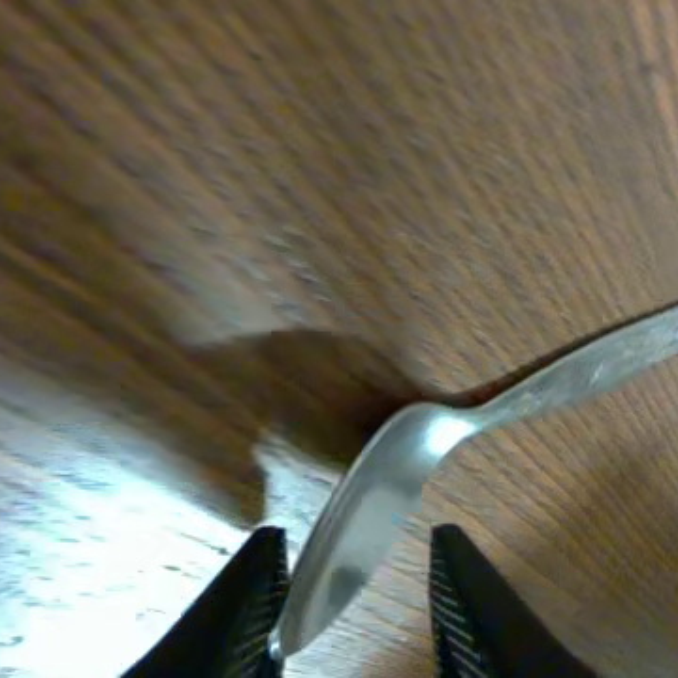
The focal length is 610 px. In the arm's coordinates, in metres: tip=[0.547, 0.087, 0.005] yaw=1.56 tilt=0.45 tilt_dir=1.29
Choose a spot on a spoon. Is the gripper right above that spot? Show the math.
Spoon: at (375, 496)
Spot straight below the gripper: (335, 515)
Offset right in the image: about 0.007 m
Offset up in the image: about 0.001 m
Image right, in the arm's axes = (cos(yaw), sin(yaw)) = (cos(1.56), sin(1.56)) = (0.011, 1.000)
Image up, in the arm's axes = (-sin(yaw), cos(yaw)) = (-1.000, 0.011)
Move = offset right * image right + offset up * image up = 0.007 * (0.011, 1.000) + 0.001 * (-1.000, 0.011) = (-0.001, 0.007) m
Goal = tip + move = (0.547, 0.087) + (-0.001, 0.007) = (0.546, 0.094) m
Distance to move = sqrt((-0.001)^2 + 0.007^2) = 0.007 m
Lined up (within 0.02 m)? 0.007 < 0.02, so yes
